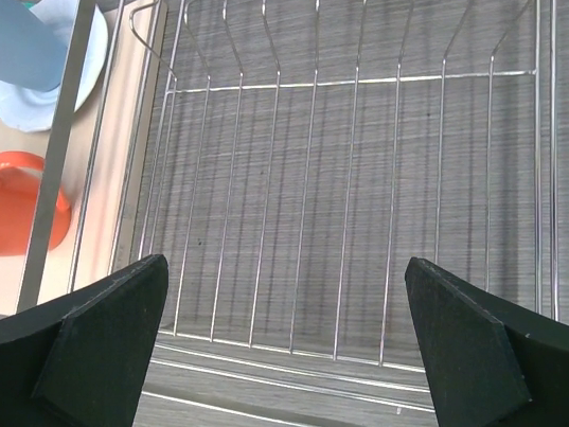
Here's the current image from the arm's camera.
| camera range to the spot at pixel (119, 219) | 13.6 inches |
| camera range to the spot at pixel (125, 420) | 4.5 inches |
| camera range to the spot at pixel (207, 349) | 12.6 inches |
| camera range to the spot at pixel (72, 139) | 15.6 inches |
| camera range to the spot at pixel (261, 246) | 12.6 inches |
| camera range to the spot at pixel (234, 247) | 13.0 inches |
